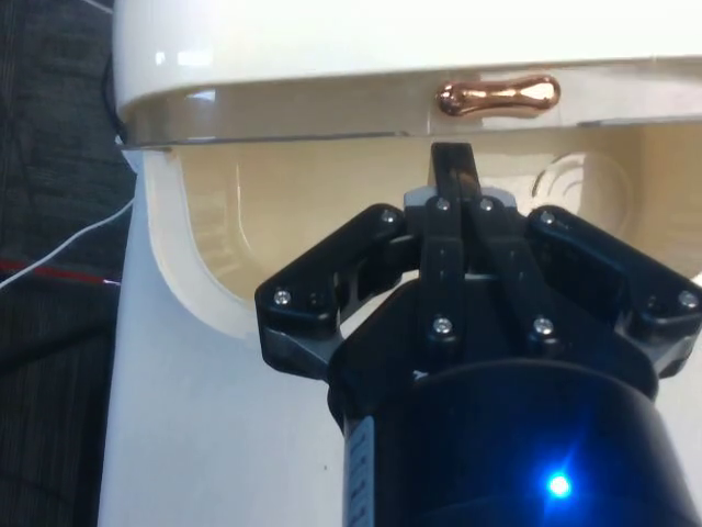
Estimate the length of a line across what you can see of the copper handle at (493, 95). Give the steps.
Actual span ≈ 4.6 cm
Edge pixels: (435, 98), (559, 92)
Span in the image = √((559 - 435)² + (98 - 92)²) = 124 px
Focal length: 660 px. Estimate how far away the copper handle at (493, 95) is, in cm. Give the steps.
Distance from the camera = focal length × actual span / span in the image = 660 × 4.6 / 124 = 24.5 cm
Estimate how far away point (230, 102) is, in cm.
25.5
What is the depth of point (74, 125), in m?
1.368
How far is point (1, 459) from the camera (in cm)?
140.1
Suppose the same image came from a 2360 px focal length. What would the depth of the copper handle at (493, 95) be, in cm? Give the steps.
Distance from the camera = focal length × actual span / span in the image = 2360 × 4.6 / 124 = 87.5 cm
